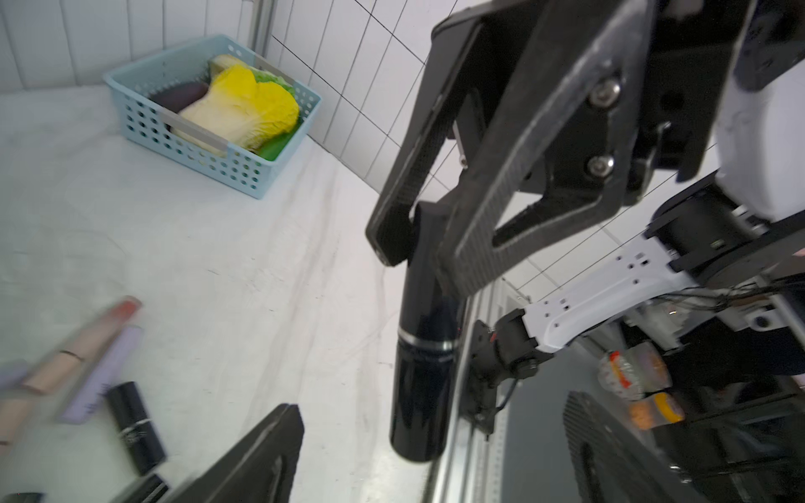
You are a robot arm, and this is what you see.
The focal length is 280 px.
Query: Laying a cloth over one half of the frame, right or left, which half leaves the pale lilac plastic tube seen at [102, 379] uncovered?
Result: right
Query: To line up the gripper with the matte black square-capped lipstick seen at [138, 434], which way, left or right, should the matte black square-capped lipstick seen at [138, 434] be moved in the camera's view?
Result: right
